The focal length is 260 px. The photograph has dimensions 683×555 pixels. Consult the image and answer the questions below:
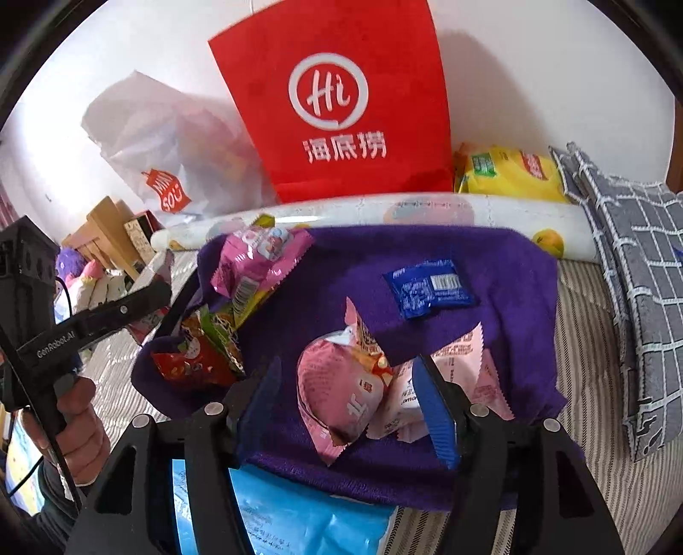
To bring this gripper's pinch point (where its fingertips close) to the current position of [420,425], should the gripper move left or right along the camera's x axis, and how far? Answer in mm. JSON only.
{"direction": "right", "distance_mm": 41}

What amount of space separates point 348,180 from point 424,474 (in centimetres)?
28.4

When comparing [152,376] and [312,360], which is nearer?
[312,360]

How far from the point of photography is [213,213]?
33.4cm

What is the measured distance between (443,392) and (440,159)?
0.226 m

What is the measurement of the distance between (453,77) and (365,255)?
0.271 m

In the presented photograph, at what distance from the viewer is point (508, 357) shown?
0.494 ft

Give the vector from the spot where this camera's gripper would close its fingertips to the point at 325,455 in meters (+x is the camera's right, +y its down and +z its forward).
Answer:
(-0.015, 0.069, 0.016)

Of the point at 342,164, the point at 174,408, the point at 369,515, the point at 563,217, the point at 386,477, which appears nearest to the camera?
the point at 369,515

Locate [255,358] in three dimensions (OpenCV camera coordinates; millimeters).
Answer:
(-79, 58, 211)

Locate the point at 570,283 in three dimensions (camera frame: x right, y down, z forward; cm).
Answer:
(21.3, -0.7, 18.3)

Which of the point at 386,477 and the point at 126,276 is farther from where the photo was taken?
the point at 126,276

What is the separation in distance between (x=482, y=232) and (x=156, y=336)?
0.327m

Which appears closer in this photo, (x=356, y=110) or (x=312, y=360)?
(x=312, y=360)

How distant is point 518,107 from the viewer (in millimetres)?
231

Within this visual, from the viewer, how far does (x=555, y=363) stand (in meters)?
0.116

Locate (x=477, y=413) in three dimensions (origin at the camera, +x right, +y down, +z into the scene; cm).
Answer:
(4.2, 3.9, 7.0)

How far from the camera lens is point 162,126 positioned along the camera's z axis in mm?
226

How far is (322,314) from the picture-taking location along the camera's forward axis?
0.225 m

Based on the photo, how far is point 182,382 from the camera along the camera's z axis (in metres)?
0.170

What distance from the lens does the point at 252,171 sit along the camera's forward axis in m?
0.331

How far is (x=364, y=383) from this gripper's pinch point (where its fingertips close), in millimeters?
15

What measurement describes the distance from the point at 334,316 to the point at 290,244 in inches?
2.77

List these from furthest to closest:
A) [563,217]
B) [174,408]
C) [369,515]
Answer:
[563,217] → [174,408] → [369,515]

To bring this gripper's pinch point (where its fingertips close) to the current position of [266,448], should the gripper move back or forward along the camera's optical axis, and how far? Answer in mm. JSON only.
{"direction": "forward", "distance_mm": 28}

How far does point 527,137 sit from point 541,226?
0.188m

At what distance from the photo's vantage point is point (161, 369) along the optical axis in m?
0.166
